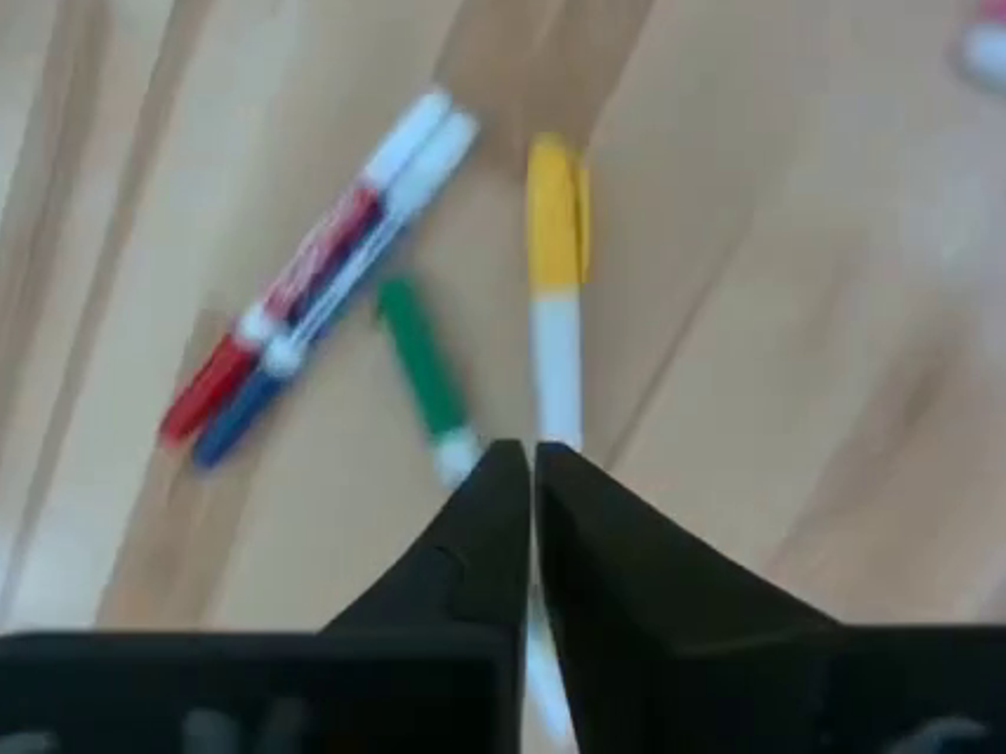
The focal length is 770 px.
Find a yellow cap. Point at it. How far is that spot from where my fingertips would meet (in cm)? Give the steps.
Where the fingertips would meet: pixel (529, 463), depth ~ 10.9 cm
Yellow cap: pixel (554, 168), depth ~ 18.6 cm
Ahead = object depth - fingertip depth = 18.6 - 10.9 = 7.7 cm
Right of the fingertips ~ 1.4 cm
Down from the fingertips ~ -5.8 cm
Total distance = sqrt(ahead**2 + right**2 + down**2) = sqrt(7.7**2 + 1.4**2 + (-5.8)**2) = 9.7 cm
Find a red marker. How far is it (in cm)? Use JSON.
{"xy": [354, 213], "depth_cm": 20.7}
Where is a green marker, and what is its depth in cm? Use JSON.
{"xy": [439, 399], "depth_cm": 20.6}
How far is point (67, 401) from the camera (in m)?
0.264
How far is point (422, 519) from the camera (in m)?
0.223
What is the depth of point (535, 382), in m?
0.205
